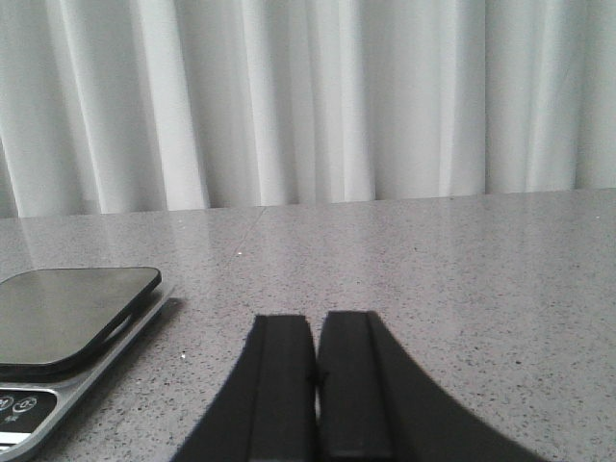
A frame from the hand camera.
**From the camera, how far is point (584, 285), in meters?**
0.404

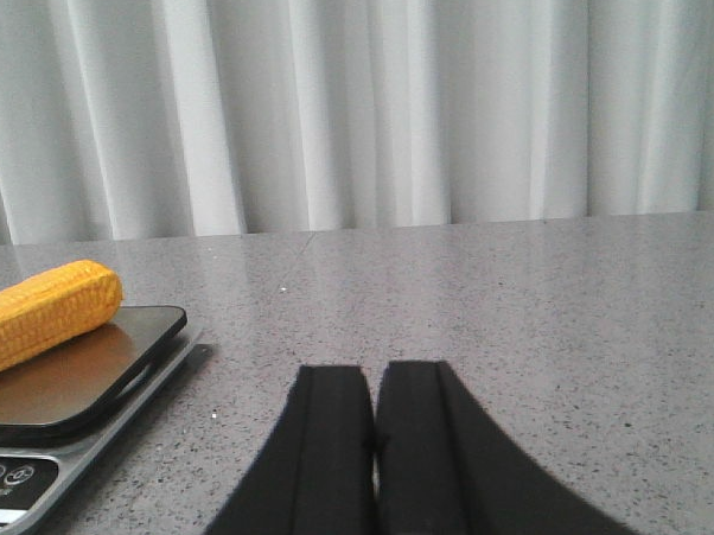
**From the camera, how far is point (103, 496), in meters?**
0.285

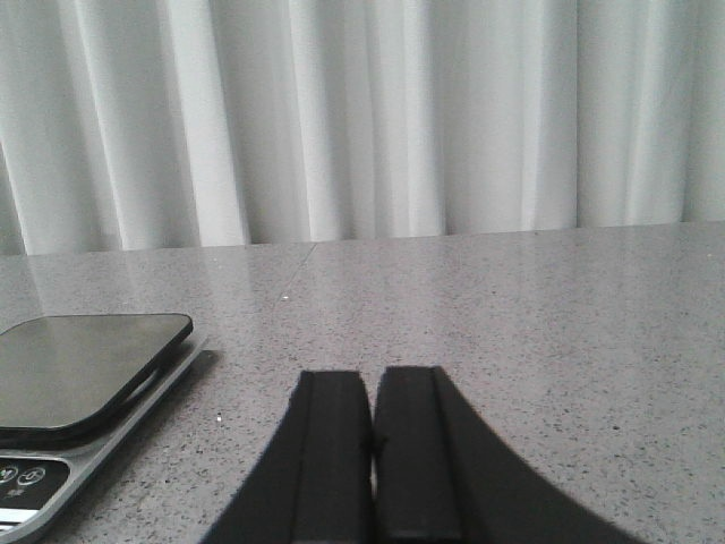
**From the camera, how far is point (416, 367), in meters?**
0.109

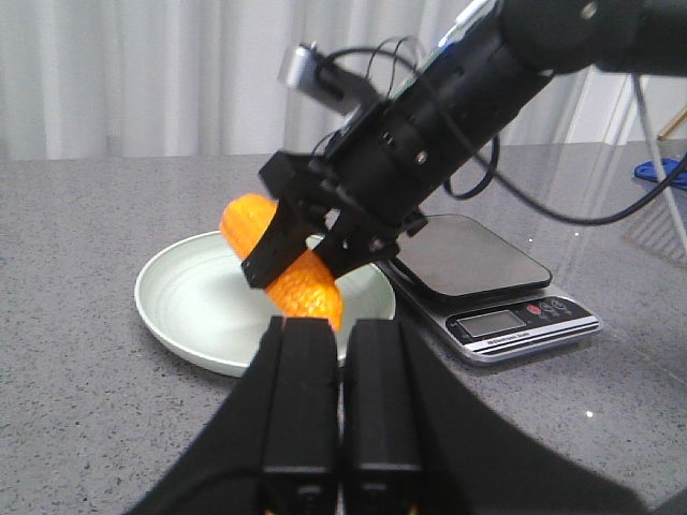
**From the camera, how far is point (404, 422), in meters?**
0.084

